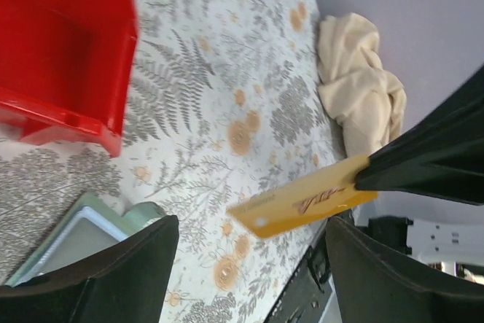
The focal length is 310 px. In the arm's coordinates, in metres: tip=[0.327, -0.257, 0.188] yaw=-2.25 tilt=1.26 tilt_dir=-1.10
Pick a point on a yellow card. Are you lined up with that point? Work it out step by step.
Yellow card: at (320, 195)
Where the gripper would land, going straight down: (90, 223)
Error right in the image ≈ 0.049 m
Error up in the image ≈ 0.015 m
Image right, in the arm's axes = (cos(yaw), sin(yaw)) = (cos(-2.25), sin(-2.25)) = (-0.628, -0.778)
Image up, in the arm's axes = (-sin(yaw), cos(yaw)) = (0.778, -0.628)
Move = error right · image right + error up · image up = 0.049 · (-0.628, -0.778) + 0.015 · (0.778, -0.628) = (-0.019, -0.048) m
Target = tip + move = (0.327, -0.257) + (-0.019, -0.048) = (0.308, -0.305) m
Distance to move = √((-0.019)² + (-0.048)²) = 0.052 m
Lined up (within 0.02 m)? 0.052 ≥ 0.02, so no
